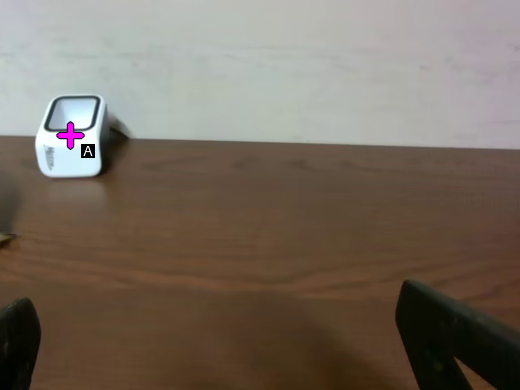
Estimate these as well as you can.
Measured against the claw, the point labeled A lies left.
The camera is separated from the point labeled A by 0.473 meters.
